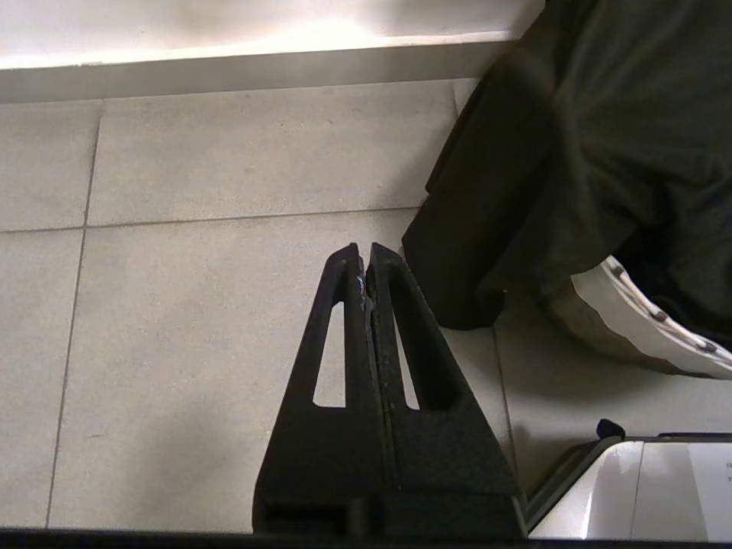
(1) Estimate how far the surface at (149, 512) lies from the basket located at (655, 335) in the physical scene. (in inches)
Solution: 25.3 in
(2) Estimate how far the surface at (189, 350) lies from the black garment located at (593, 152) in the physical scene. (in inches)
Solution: 22.7 in
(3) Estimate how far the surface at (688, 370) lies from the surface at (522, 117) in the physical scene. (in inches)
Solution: 12.0 in
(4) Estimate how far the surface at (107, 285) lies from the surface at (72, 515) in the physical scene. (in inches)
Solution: 13.0 in
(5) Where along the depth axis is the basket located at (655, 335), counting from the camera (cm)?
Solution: 42.9 cm
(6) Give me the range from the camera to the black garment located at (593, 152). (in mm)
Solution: 368 mm
